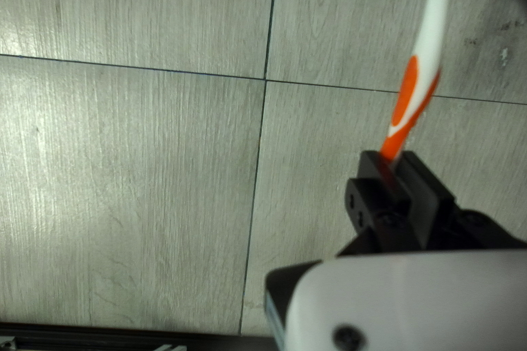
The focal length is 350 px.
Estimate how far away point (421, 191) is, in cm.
13.2
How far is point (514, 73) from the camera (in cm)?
32.5
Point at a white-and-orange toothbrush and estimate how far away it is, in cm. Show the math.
Location: (421, 76)
Edges: (403, 76), (435, 86)
Size in pixels = sqrt((435 - 403)^2 + (86 - 76)^2) = 34 px
Real size ≈ 1.1 cm
Depth = focal length * real size / size in pixels = 350 * 1.1 / 34 = 11.3 cm
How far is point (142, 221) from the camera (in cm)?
37.3
